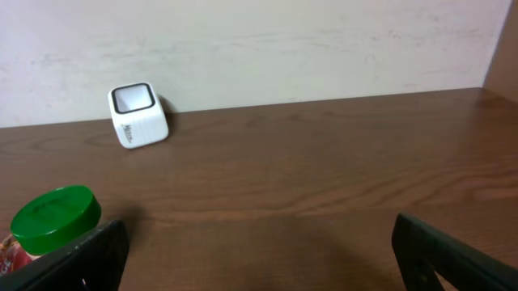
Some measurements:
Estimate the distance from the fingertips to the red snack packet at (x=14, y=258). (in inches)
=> That's about 12.5 in.
